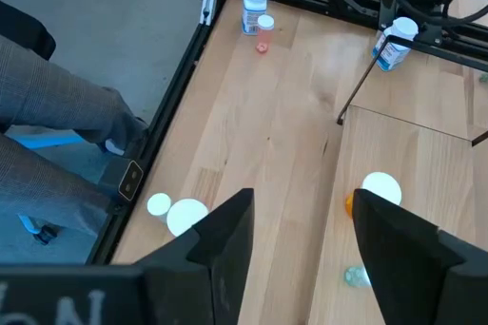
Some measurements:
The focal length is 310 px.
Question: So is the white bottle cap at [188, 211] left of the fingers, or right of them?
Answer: Left.

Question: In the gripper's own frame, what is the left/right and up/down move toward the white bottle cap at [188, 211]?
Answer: 106 mm left / 128 mm down.

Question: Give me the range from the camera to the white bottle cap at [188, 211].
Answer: Approx. 348 mm.

